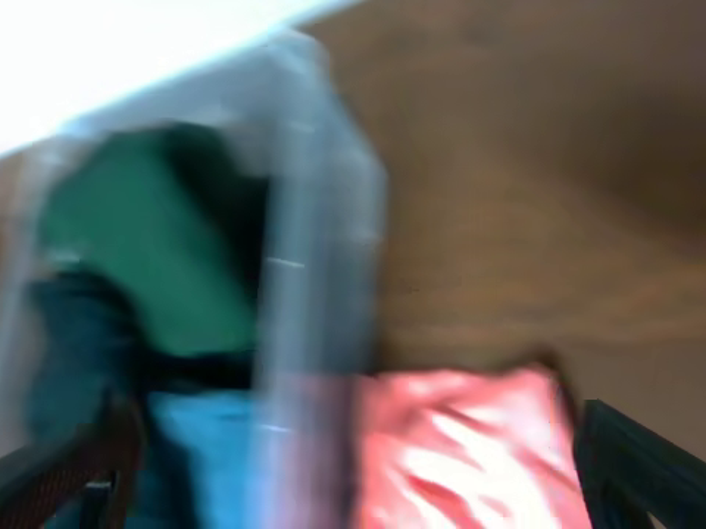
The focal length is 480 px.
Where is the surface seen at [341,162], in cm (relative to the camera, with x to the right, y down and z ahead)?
(-0.8, -7.8, 36.7)

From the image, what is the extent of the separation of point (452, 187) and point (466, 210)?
2.3cm

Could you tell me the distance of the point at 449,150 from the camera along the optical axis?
1.173ft

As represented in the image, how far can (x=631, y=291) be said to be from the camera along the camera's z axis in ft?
0.905

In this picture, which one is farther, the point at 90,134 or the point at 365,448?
the point at 90,134

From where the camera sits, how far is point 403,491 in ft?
0.913

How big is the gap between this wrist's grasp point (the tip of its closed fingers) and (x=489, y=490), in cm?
19.3

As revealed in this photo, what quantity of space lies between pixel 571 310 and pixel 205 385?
0.223m

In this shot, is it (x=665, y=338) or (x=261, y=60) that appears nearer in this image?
(x=665, y=338)

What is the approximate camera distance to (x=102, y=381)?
0.282m

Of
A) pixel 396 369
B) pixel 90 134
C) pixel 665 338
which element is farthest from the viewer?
pixel 90 134

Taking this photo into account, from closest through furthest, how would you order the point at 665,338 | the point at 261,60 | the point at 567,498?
1. the point at 567,498
2. the point at 665,338
3. the point at 261,60

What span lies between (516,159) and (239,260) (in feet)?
0.659

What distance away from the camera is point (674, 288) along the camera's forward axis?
0.872 ft

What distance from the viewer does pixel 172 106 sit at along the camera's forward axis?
356 mm

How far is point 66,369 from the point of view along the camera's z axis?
29.3cm

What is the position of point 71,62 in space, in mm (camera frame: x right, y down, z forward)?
(-334, -240, 564)

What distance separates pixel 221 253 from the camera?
27.2 centimetres

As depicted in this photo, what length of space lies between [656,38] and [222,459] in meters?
0.368

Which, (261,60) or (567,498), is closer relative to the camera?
(567,498)

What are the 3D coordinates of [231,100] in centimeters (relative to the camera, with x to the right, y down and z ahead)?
(-8.7, -11.7, 34.1)

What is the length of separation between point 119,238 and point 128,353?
0.069m

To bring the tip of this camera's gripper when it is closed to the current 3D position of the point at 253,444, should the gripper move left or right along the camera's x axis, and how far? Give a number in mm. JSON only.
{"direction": "left", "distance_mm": 51}

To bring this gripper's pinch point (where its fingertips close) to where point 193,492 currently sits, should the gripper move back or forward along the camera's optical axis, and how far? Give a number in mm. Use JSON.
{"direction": "forward", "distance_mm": 155}

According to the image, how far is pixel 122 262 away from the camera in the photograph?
0.285 m

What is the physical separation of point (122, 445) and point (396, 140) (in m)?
0.333

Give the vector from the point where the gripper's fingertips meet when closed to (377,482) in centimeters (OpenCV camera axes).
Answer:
(1.4, 9.8, 19.4)
